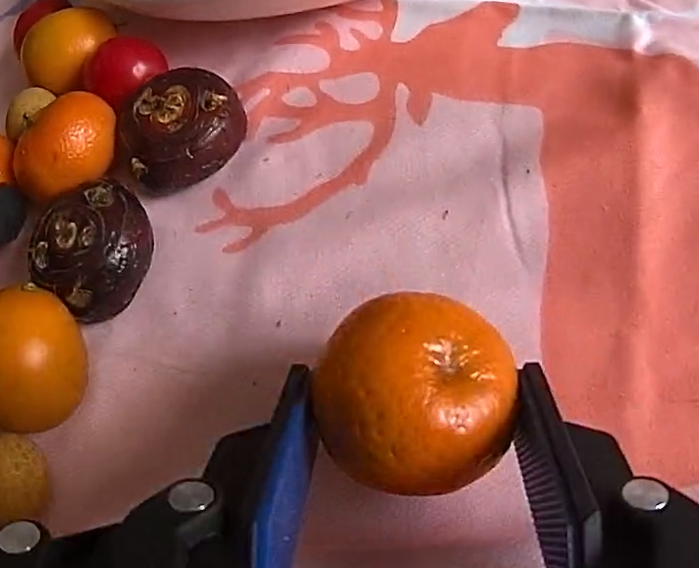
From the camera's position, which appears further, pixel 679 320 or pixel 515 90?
pixel 515 90

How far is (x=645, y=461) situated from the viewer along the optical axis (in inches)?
4.60

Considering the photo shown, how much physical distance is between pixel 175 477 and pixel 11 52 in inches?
8.66

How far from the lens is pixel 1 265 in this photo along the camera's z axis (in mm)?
182

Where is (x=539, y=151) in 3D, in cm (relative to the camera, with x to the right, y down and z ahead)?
(5.2, -3.6, 15.6)

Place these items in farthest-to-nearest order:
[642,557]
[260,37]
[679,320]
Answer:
[260,37] → [679,320] → [642,557]

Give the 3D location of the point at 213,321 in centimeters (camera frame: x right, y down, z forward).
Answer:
(-3.6, 1.0, 15.7)

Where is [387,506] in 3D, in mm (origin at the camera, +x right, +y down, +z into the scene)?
(7, 49, 125)

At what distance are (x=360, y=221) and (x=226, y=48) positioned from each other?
93mm

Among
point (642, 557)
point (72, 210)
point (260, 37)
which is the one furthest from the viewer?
point (260, 37)

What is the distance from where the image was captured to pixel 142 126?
0.17 m

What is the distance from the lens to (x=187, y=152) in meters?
0.17

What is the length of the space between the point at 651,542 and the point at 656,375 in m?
0.07

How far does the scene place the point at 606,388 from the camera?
0.13m

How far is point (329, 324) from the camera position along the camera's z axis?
5.88 inches

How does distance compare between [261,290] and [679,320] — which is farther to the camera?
[261,290]

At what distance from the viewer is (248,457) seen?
0.305 feet

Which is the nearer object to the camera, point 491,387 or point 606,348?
point 491,387

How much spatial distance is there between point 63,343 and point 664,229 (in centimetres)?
15.4

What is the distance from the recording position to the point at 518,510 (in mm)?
118

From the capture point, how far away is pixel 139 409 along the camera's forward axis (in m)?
0.15

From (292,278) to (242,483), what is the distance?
79 mm

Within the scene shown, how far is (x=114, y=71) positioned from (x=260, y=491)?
154 millimetres
